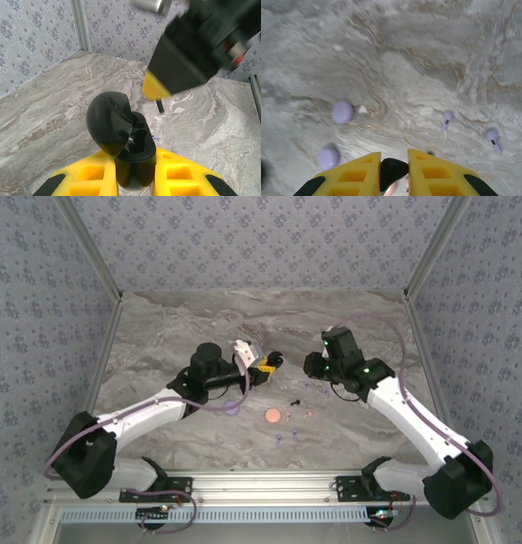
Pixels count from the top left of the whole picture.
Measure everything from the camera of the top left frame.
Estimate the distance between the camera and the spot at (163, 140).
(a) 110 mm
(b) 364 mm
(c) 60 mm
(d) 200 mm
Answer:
b
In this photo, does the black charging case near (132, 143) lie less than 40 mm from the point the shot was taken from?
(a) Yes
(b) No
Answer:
b
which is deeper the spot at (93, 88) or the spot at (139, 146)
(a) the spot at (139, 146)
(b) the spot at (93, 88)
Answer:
b
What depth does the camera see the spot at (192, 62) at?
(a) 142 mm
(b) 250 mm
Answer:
a
